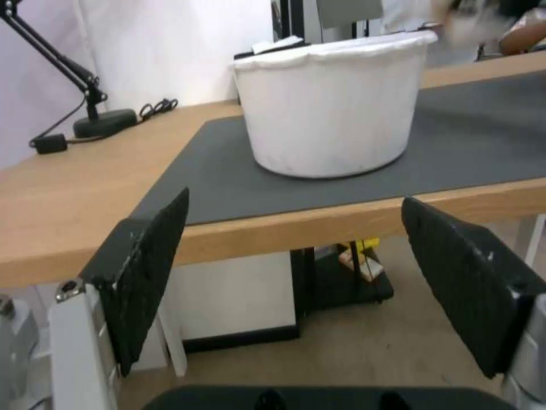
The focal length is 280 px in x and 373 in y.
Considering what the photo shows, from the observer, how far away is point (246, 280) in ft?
3.581

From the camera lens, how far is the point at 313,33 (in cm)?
266.9

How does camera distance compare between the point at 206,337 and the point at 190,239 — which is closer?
the point at 190,239

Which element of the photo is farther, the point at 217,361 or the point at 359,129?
the point at 217,361

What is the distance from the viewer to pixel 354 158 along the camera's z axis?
0.282 meters

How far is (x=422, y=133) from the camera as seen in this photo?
37.5 cm

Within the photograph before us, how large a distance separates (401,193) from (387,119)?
60 millimetres

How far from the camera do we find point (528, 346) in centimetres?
7.3

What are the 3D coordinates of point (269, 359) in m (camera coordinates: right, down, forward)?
(-0.014, 0.465, 1.133)

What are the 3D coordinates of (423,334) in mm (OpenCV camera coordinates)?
(621, 392, 1138)

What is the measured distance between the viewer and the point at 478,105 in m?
0.448

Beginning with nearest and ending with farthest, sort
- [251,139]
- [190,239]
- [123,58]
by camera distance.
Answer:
[190,239] → [251,139] → [123,58]

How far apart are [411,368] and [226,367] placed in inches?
28.33

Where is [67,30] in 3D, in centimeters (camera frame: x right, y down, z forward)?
(-56.6, -36.6, 75.5)

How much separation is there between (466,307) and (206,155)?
380 millimetres

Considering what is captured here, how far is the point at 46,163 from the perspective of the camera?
52.3 centimetres

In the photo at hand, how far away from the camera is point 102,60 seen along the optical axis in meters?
0.816

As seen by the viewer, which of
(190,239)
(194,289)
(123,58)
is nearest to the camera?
(190,239)

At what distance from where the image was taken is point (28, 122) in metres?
0.817

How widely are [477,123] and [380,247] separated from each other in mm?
1284

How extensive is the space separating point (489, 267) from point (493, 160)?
27.1 centimetres

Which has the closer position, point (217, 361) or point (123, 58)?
point (123, 58)

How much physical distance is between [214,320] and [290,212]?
98.5cm
